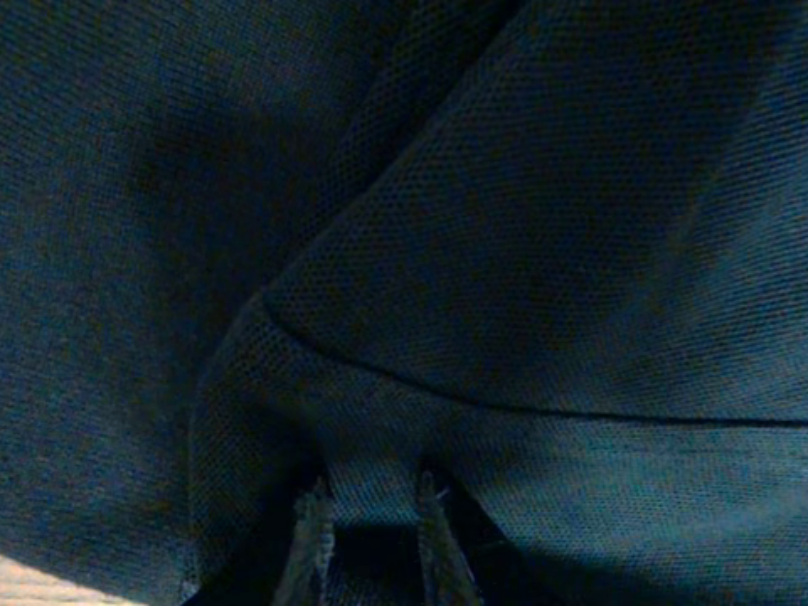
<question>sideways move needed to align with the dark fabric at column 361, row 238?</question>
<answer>Left: 0.1 cm.</answer>
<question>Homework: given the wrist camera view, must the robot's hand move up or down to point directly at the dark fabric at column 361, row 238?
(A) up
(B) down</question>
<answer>(A) up</answer>
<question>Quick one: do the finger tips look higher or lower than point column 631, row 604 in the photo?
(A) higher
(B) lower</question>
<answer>(A) higher</answer>
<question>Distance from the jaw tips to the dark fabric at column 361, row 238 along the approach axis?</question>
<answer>1.1 cm.</answer>
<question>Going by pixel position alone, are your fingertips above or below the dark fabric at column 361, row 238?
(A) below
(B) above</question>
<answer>(A) below</answer>
